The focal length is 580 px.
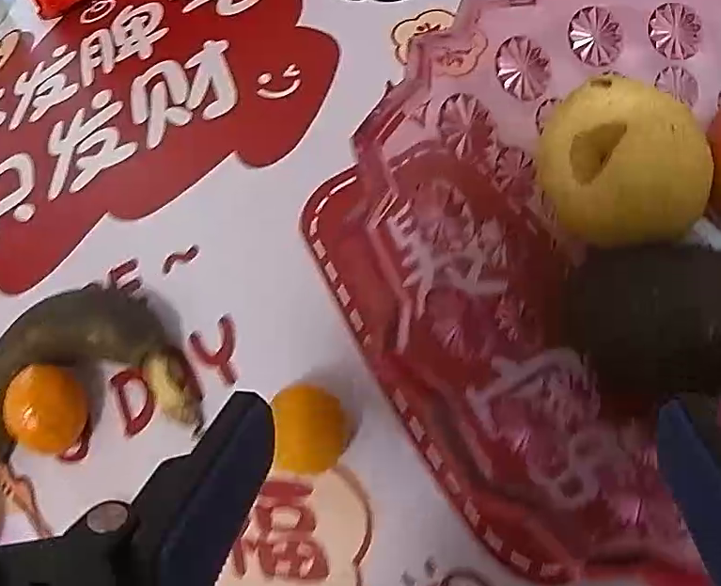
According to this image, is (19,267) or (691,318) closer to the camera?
(691,318)

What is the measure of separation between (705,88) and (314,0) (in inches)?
9.84

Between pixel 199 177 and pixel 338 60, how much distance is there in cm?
10.4

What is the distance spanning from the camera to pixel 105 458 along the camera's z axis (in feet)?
0.806

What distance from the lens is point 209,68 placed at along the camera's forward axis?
338mm

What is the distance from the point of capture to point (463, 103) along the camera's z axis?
0.224 metres

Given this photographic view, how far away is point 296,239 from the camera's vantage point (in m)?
0.272

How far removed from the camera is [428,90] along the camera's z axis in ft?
0.702

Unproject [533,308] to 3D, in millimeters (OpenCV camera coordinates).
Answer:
(66, 7, 214)

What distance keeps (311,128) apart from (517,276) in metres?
0.144

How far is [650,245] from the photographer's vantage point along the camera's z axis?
18.6cm

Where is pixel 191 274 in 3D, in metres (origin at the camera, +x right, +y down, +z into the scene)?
(-0.084, -0.008, 0.276)

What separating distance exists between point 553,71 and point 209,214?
0.182 m

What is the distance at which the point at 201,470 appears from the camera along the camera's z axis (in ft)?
0.306

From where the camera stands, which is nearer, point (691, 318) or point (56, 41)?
point (691, 318)

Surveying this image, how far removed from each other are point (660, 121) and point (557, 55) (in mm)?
76

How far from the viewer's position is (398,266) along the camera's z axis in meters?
0.183

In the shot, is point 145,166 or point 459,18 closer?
point 459,18

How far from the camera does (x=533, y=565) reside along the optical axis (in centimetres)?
19.3

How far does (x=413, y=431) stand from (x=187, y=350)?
0.110m

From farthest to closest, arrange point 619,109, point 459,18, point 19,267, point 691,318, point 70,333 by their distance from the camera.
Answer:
point 19,267, point 70,333, point 459,18, point 619,109, point 691,318

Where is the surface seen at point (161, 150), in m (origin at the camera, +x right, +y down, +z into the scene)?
(-0.118, -0.079, 0.316)

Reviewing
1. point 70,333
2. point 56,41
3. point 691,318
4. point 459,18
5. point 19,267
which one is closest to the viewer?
point 691,318
